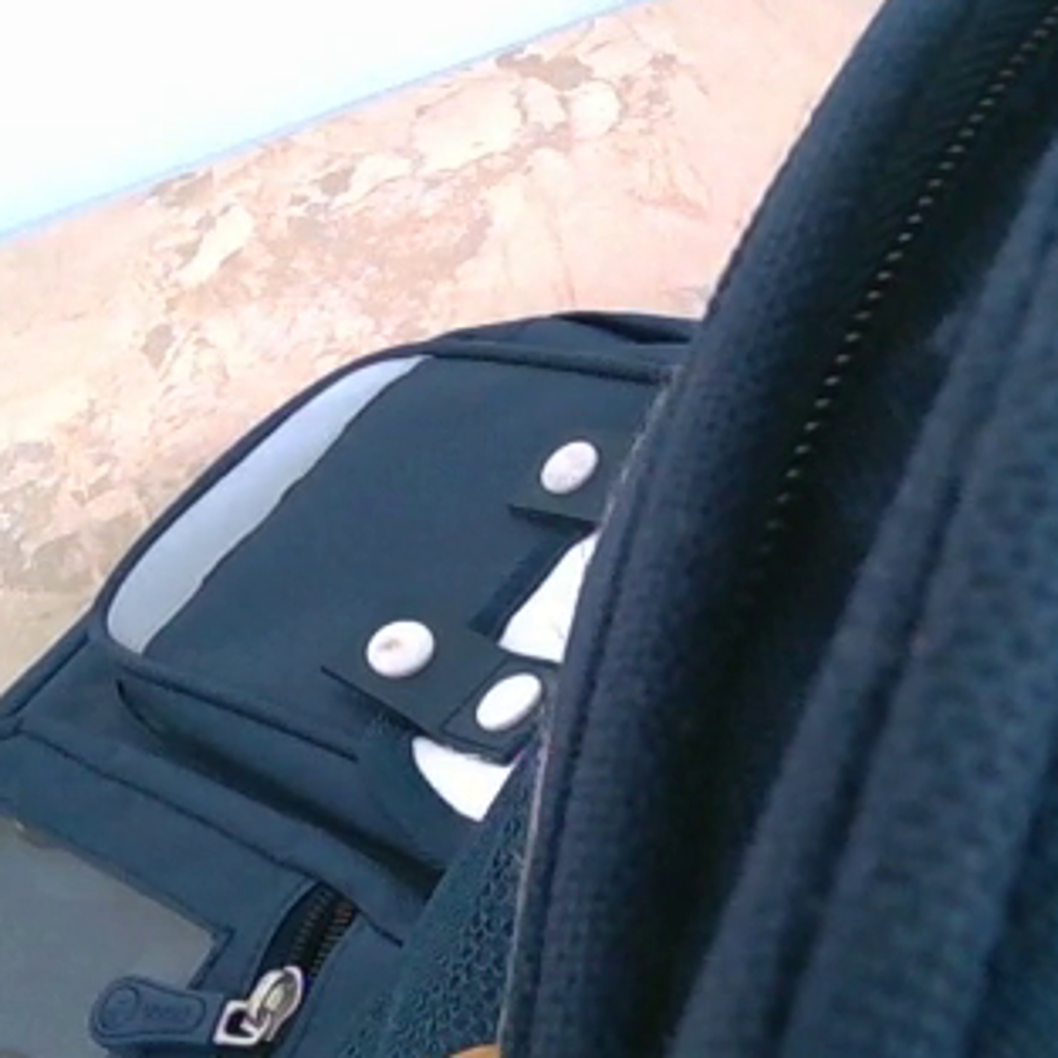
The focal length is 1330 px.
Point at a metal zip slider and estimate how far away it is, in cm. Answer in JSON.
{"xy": [140, 1012], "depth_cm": 26.8}
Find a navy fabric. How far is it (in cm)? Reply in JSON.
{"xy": [968, 576], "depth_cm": 4.9}
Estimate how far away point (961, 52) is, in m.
0.060
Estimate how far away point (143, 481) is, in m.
0.445
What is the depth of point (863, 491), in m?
0.062
